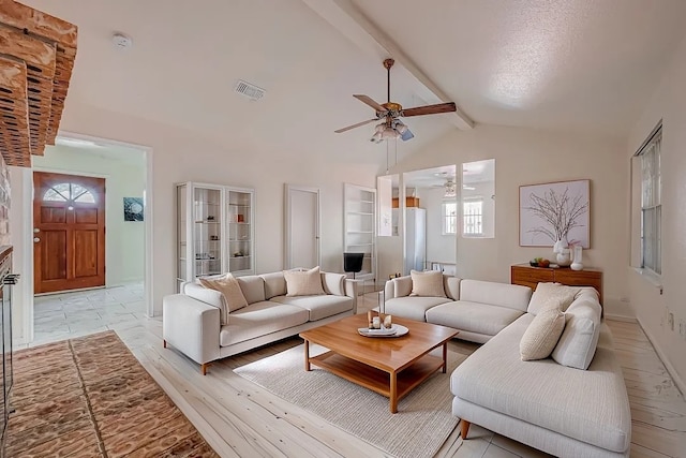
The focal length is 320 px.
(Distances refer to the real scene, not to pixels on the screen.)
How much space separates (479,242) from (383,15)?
13.8ft

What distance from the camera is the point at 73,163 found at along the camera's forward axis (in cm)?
622

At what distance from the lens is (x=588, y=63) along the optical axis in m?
2.79

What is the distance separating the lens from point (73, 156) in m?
6.21

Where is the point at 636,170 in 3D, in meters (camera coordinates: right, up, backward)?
(3.82, 0.77, -4.20)

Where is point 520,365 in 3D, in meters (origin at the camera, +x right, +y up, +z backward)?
(1.09, -0.84, -1.98)

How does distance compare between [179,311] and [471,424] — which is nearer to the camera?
[471,424]

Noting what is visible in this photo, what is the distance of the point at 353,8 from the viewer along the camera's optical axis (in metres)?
2.74

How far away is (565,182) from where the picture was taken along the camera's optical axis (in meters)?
4.86

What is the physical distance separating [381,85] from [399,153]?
251 cm

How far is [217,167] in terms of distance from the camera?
5000 millimetres

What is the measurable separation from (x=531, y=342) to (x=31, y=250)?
489 cm

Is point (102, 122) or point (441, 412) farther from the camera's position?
point (102, 122)

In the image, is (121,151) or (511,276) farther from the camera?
(121,151)

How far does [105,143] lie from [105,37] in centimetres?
148

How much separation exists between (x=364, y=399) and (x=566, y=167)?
4.62 m

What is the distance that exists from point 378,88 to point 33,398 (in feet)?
15.5

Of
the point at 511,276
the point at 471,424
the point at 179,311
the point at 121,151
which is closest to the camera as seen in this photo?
the point at 471,424

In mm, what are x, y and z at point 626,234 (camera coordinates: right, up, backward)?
(3902, -74, -4430)

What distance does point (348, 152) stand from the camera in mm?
6430

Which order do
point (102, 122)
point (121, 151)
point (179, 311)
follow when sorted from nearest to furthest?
point (179, 311) < point (102, 122) < point (121, 151)

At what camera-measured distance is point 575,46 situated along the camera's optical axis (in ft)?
8.43

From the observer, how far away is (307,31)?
11.0 feet
